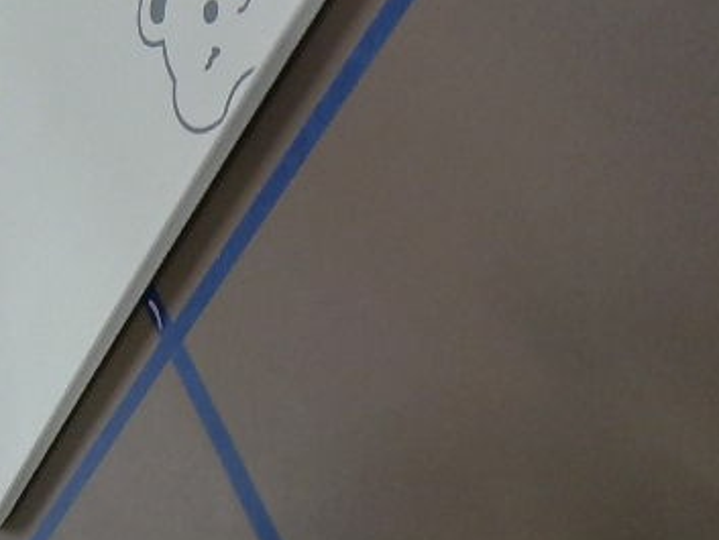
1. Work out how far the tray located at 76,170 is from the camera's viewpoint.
approx. 44.5 centimetres
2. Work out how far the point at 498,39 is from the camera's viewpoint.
approx. 27.3 centimetres
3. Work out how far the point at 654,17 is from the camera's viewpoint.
approx. 23.8 centimetres
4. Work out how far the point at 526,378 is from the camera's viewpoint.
approx. 25.5 centimetres
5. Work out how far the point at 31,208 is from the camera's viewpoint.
approx. 47.6 centimetres
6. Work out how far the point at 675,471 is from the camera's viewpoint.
approx. 22.2 centimetres
